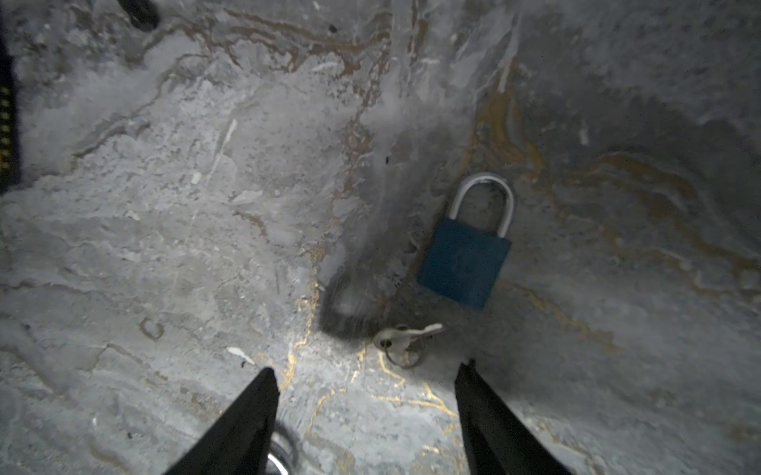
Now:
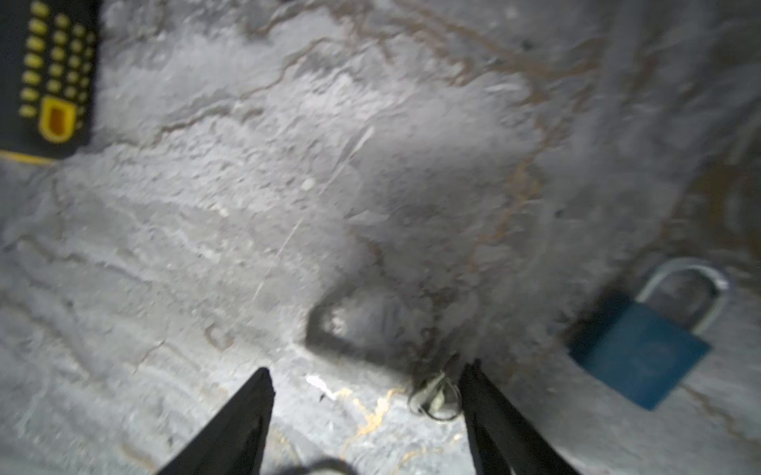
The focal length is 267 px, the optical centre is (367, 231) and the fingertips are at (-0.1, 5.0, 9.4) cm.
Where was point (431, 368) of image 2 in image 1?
[323, 316]
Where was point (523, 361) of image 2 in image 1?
[391, 293]
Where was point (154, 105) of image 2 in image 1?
[66, 136]
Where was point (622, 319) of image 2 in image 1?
[438, 236]
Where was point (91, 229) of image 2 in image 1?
[34, 256]
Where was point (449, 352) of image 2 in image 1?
[333, 299]
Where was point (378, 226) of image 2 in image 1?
[256, 201]
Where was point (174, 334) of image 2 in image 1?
[116, 335]
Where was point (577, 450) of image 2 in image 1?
[450, 363]
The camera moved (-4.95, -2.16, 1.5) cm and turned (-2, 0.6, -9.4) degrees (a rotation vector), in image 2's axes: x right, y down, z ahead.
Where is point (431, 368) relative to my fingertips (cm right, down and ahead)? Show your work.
Same point in image 1: (323, 316)
Lens distortion: small
Corrected for the turn = (323, 316) rotated by (2, -0.6, 9.4) degrees = (308, 298)
Parallax in x = 308 - 431 = -123 px
Pixels from centre = 308 - 367 = -59 px
Depth = (focal length * move right - pixels from centre * move ahead) / parallax = (267 * (-4.95) - (-59) * 1.5) / (-123) = (-1321.65 - (-88.5)) / (-123) = -1233.15 / (-123) = 10.0 cm
Right of the camera: about 2.4 cm
Down from the camera: about 4.8 cm
From the fingertips = (right, down, depth) - fingertips = (2.4, 4.8, 10.0) - (-0.1, 5.0, 9.4) = (2.5, -0.2, 0.6) cm
Between the fingers? maybe
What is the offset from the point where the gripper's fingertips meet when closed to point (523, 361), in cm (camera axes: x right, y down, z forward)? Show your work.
Same point in image 1: (391, 293)
Lens distortion: small
Corrected for the turn = (391, 293) rotated by (2, -0.6, 9.4) degrees = (378, 286)
Parallax in x = 378 - 523 = -145 px
Pixels from centre = 378 - 367 = 11 px
Depth = (focal length * move right - pixels from centre * move ahead) / parallax = (267 * (-4.95) - 11 * 1.5) / (-145) = (-1321.65 - 16.5) / (-145) = -1338.15 / (-145) = 9.2 cm
Right of the camera: about 5.5 cm
Down from the camera: about 4.3 cm
From the fingertips = (right, down, depth) - fingertips = (5.5, 4.3, 9.2) - (-0.1, 5.0, 9.4) = (5.6, -0.7, -0.2) cm
Between the fingers? no
